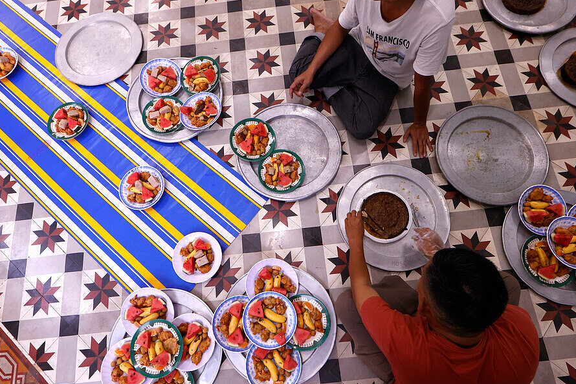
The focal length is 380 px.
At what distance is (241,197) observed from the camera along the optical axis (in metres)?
3.00

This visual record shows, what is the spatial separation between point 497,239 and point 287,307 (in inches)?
63.0

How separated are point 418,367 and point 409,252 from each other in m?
1.06

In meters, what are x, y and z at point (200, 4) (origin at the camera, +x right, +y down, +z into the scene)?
(-0.84, -1.81, 3.65)

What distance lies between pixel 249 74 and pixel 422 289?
7.59 feet

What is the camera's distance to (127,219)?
117 inches

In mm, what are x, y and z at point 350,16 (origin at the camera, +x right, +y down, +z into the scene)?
(411, -1164, 2570)

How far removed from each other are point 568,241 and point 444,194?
2.63ft

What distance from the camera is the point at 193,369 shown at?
2.49 metres

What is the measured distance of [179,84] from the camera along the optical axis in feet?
10.5

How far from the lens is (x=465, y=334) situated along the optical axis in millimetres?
1662

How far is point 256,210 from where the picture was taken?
117 inches

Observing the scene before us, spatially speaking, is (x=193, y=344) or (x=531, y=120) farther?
(x=531, y=120)

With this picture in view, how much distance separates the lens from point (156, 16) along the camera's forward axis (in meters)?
3.62

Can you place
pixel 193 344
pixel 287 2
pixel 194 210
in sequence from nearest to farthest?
pixel 193 344 → pixel 194 210 → pixel 287 2

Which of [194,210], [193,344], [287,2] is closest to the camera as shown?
[193,344]

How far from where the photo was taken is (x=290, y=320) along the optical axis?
2.51 meters

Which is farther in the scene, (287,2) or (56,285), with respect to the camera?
(287,2)

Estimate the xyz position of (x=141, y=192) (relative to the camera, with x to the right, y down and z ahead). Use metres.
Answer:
(-1.13, 0.01, 2.88)

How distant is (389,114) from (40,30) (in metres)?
3.40

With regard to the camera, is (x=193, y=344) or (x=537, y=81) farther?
(x=537, y=81)

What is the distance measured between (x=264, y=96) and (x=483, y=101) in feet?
5.87

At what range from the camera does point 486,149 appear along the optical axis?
297 centimetres
